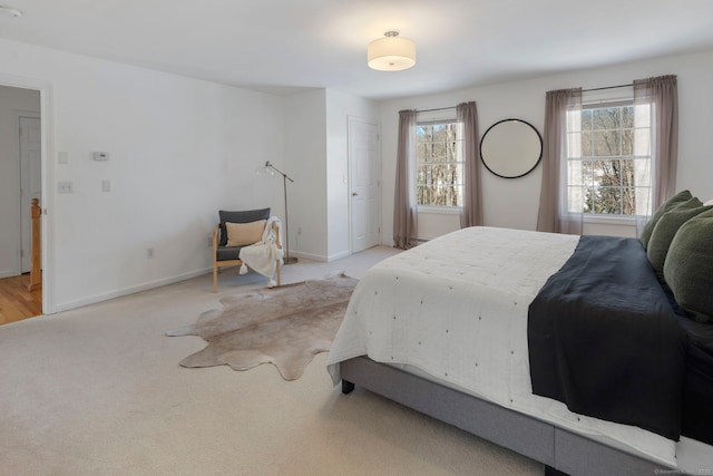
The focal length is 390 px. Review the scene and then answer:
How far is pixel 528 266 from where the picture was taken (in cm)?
213

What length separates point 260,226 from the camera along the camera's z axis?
15.5ft

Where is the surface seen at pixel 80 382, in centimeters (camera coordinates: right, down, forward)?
(-171, 90, 239)

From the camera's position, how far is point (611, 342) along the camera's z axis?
53.3 inches

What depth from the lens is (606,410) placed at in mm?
1339

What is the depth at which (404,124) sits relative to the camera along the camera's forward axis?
20.3 feet

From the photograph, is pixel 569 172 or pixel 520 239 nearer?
pixel 520 239

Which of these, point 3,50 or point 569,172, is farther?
point 569,172

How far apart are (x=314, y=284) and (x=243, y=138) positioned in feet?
7.98

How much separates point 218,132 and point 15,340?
124 inches

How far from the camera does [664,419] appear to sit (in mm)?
1240

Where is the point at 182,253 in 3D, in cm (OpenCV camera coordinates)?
(-217, 19, 480)

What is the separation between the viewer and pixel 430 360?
5.89 ft

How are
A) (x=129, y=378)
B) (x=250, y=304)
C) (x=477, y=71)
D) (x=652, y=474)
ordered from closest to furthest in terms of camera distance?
1. (x=652, y=474)
2. (x=129, y=378)
3. (x=250, y=304)
4. (x=477, y=71)

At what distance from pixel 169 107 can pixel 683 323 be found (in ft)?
16.3

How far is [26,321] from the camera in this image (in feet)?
11.3

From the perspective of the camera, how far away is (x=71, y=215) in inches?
150

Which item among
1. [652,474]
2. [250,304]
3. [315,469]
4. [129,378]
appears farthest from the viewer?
[250,304]

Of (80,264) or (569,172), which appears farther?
(569,172)

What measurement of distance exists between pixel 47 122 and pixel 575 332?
452 cm

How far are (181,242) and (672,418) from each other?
15.7 ft

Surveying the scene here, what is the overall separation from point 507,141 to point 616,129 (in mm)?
1248

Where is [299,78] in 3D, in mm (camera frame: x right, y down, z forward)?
(-724, -2010, 4867)
